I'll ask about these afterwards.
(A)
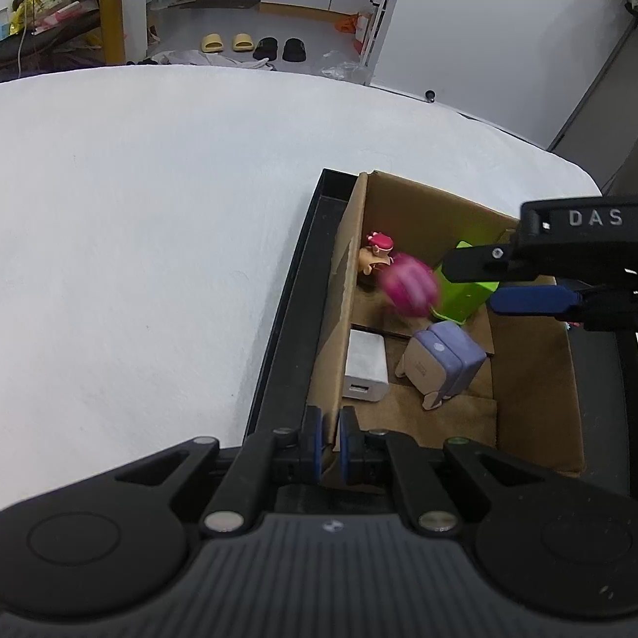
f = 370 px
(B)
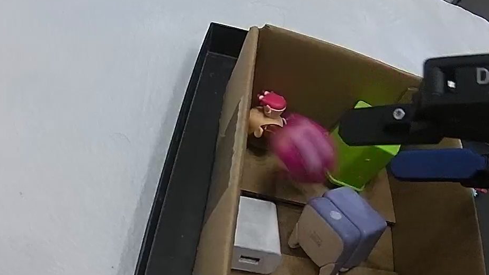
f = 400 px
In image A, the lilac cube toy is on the right.
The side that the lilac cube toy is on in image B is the right.
